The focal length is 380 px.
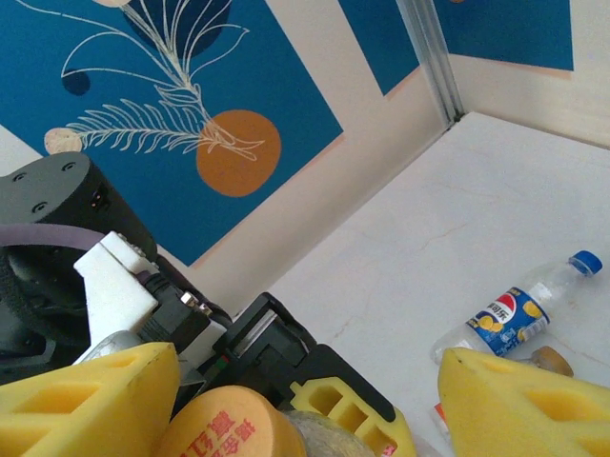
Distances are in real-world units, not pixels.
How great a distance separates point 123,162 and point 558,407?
645mm

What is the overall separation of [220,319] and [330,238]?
0.582 meters

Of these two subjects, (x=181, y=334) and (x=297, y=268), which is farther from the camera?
(x=297, y=268)

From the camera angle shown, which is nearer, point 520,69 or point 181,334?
point 181,334

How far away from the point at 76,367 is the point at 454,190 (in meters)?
0.690

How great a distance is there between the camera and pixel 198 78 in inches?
23.33

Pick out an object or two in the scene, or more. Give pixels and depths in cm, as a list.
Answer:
- blue-labelled bottle [510,318]: 44.3 cm
- orange cap [223,428]: 7.5 cm
- white tabletop [458,219]: 63.7 cm

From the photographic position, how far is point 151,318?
0.105 m

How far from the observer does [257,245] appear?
0.787 meters

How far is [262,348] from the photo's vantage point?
15.4cm

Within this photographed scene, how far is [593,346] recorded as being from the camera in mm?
432

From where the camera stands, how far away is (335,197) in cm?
81.6

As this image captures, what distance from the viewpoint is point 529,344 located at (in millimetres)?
466

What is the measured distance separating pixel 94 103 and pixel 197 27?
0.625ft

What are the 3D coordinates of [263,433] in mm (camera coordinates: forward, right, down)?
(71, -8, 39)

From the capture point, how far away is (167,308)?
0.106 metres

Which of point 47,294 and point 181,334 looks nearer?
point 181,334

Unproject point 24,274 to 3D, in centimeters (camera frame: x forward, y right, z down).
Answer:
(15.2, -11.4, 1.9)
